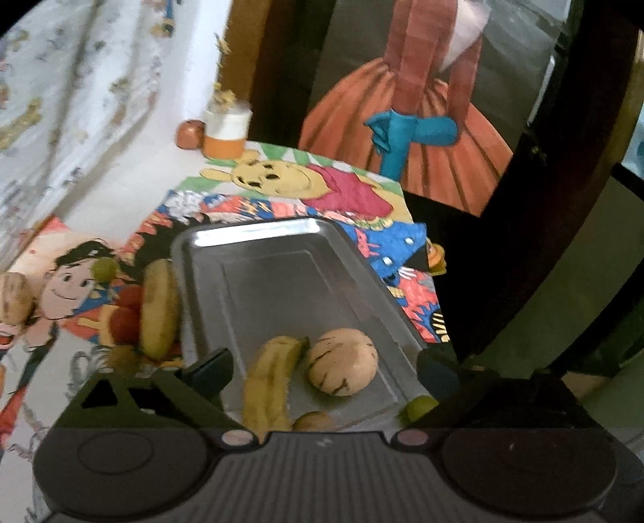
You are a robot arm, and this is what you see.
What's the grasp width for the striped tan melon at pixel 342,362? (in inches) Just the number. 2.0
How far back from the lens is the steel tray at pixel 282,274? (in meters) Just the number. 0.314
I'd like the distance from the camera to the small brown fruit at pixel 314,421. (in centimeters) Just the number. 18.3
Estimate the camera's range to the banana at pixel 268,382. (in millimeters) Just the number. 188
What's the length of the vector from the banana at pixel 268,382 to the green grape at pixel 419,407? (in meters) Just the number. 0.118
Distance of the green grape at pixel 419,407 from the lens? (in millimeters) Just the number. 210
